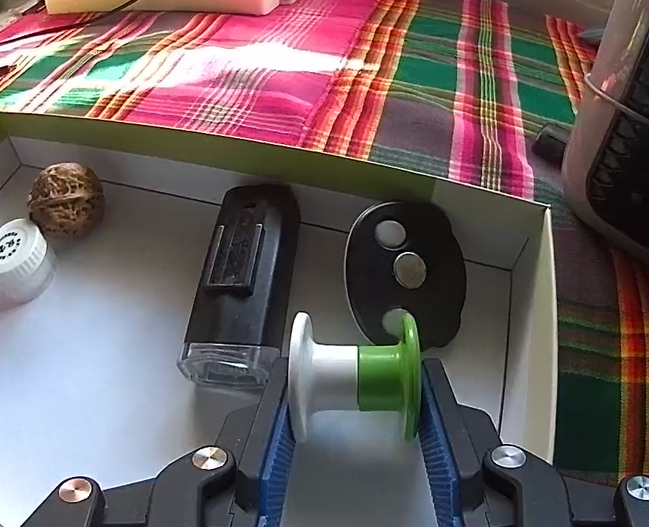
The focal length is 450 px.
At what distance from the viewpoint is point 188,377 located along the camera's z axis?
13.0 centimetres

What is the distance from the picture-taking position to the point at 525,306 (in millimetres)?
130

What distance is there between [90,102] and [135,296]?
0.147 metres

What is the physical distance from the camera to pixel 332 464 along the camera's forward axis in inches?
4.62

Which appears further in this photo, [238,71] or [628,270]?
[238,71]

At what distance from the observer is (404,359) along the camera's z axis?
0.335 ft

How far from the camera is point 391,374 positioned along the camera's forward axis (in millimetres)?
102

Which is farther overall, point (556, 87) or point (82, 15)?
point (82, 15)

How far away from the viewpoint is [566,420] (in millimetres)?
124

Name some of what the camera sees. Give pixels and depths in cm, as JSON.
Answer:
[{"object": "black case", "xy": [242, 279], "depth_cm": 12.7}, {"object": "spool", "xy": [356, 370], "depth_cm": 10.4}, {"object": "black oval fob", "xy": [403, 271], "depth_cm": 12.9}]

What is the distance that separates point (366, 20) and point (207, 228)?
21.9 cm

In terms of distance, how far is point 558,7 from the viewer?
370mm

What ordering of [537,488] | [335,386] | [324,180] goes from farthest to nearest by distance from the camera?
[324,180]
[335,386]
[537,488]

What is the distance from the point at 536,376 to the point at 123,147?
0.542 ft

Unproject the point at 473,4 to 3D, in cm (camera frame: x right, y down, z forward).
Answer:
(12.6, -22.6, 33.1)

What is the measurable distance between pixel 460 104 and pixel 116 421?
220 mm

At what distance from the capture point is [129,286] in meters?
0.152

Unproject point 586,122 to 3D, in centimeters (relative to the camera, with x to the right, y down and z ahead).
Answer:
(9.8, -5.3, 14.4)
